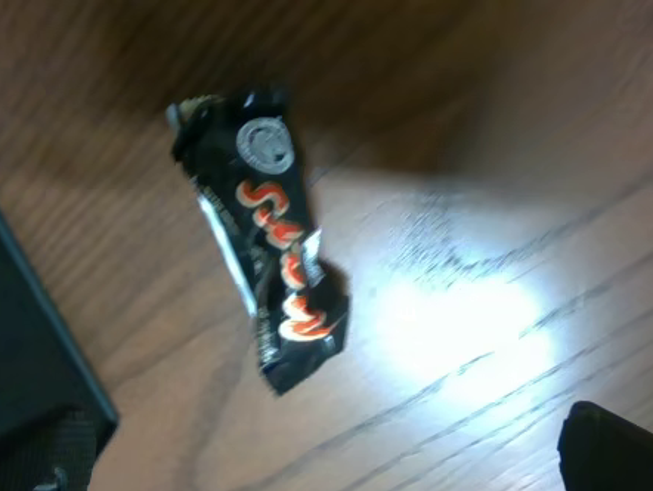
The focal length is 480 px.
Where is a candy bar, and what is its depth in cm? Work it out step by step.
Position in the image: (265, 237)
Endpoints: (218, 95), (307, 376)
Size in the image = sqrt((307 - 218)^2 + (376 - 95)^2) = 295 px
Physical size ≈ 8.1 cm
Distance from the camera = focal length * physical size / size in the image = 480 * 8.1 / 295 = 13.2 cm
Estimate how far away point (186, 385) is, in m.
0.173
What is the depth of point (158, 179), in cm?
14.6
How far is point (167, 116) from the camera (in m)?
0.138
